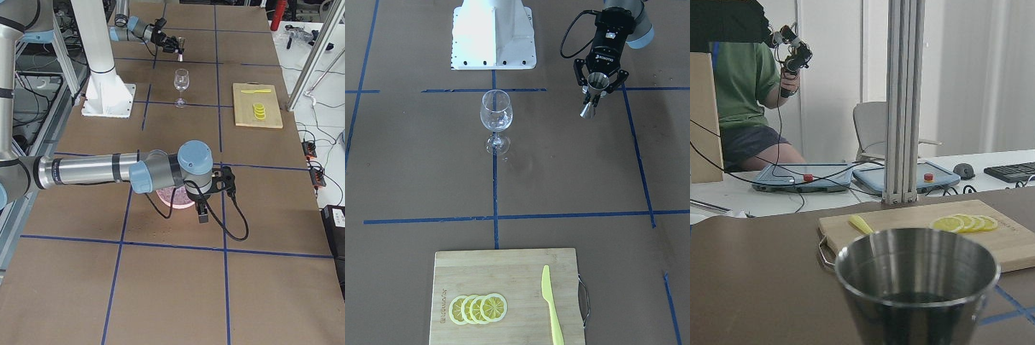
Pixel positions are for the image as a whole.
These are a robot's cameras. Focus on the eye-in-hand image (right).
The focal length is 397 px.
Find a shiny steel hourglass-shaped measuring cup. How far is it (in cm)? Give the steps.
Pixel: (913, 308)
Edges: (848, 307), (983, 307)
Apparent span = 983 - 848 = 135 px
Actual span ~ 6.4 cm
Distance from the camera = focal length * actual span / apparent span = 397 * 6.4 / 135 = 18.8 cm
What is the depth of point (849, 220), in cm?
68.1
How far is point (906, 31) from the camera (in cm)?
71.3
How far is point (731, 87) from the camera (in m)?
1.599
